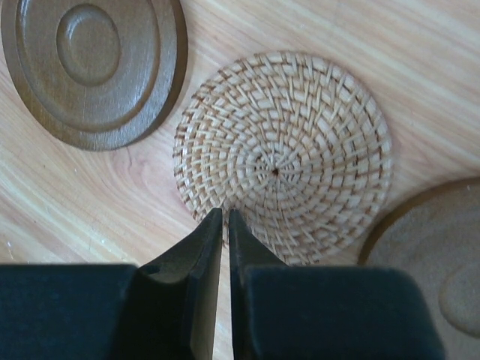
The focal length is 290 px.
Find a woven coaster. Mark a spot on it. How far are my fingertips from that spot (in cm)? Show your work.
Where the fingertips would meet: at (225, 216), depth ~ 14.9 cm
Woven coaster: at (283, 142), depth ~ 13.7 cm
Forward = object depth - fingertip depth = 13.7 - 14.9 = -1.2 cm
Right of the fingertips ~ 2.8 cm
Down from the fingertips ~ -3.6 cm
Total distance = sqrt(forward**2 + right**2 + down**2) = sqrt((-1.2)**2 + 2.8**2 + (-3.6)**2) = 4.7 cm
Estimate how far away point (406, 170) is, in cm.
12.9
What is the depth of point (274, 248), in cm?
15.1
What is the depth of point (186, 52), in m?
0.14
